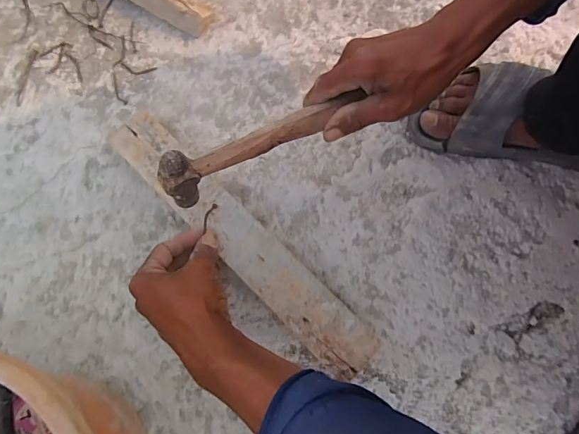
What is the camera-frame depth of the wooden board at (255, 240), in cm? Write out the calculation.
Opposite edges: (119, 126), (367, 366)
Actual size across the view ~ 36.7 cm
Size in the image = sqrt((367 - 119)**2 + (366 - 126)**2) = 345 px
Focal length ~ 410 px
Depth = focal length * actual size / size in the image = 410 * 36.7 / 345 = 43.6 cm
